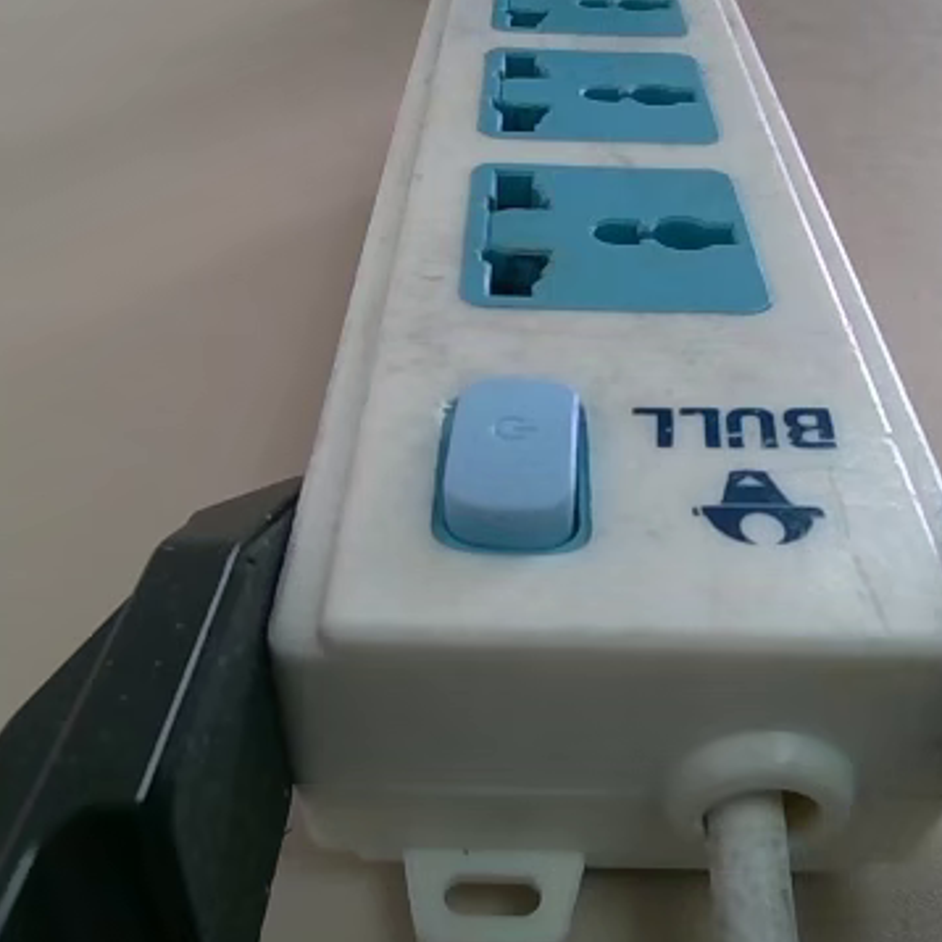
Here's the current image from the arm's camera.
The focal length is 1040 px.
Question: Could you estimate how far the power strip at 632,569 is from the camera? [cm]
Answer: 7.9 cm

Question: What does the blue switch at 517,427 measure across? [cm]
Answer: 1.1 cm

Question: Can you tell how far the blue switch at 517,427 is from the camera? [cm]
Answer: 8.7 cm

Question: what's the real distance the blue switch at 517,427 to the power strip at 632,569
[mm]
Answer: 16 mm

